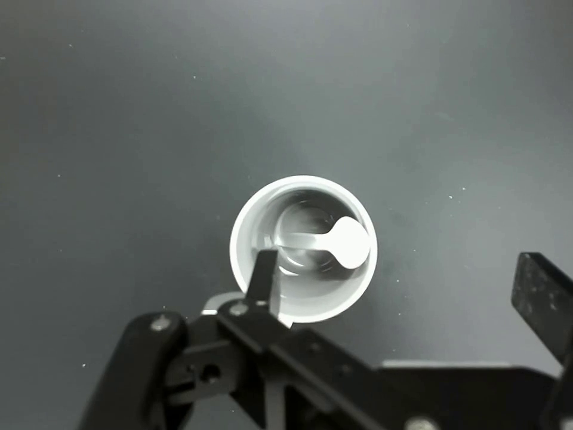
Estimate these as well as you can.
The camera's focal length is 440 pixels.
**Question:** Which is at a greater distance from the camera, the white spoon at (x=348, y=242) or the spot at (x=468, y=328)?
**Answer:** The spot at (x=468, y=328).

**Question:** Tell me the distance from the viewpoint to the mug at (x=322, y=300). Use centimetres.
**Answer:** Roughly 27.9 centimetres.

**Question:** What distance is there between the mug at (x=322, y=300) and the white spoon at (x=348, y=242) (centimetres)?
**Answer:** Roughly 4.6 centimetres.

